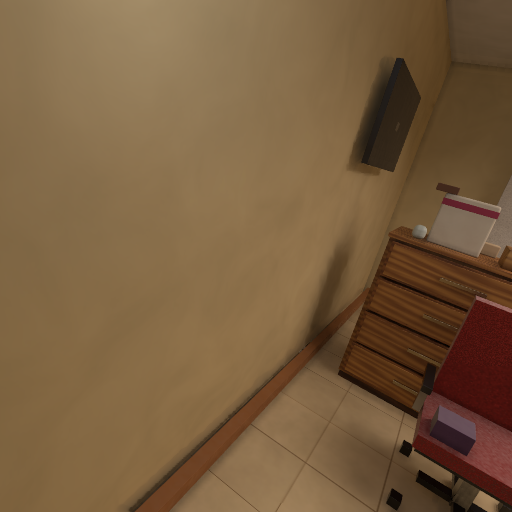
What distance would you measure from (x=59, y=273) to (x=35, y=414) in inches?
15.30

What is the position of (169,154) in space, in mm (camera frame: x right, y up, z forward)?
(-231, 271, 925)

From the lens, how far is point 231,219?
1.305 m

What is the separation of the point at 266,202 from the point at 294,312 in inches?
46.69

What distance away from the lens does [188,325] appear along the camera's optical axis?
4.365 ft

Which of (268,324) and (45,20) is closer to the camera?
(45,20)

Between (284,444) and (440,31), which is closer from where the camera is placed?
(284,444)

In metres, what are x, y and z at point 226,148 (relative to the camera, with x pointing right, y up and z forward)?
(-0.095, 0.347, 1.120)

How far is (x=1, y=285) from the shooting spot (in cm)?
68.5

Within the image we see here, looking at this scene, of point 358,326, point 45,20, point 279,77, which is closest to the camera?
point 45,20

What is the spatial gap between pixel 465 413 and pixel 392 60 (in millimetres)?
2159

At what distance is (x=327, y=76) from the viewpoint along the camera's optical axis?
1526 millimetres

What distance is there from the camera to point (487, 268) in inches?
86.57

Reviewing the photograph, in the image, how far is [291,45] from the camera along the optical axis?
120.9 cm

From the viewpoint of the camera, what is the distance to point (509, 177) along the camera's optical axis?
3895mm

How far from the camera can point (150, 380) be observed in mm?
1253

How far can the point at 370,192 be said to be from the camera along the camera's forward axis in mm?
3050

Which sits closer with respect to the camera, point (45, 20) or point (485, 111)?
point (45, 20)

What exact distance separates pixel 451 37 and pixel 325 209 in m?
2.642

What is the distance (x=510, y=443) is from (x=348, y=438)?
34.24 inches

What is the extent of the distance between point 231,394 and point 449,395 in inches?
50.18

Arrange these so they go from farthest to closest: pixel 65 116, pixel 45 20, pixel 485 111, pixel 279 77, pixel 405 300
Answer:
pixel 485 111
pixel 405 300
pixel 279 77
pixel 65 116
pixel 45 20

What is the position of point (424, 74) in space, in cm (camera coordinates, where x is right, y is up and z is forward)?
(150.2, 161.8, 309.3)
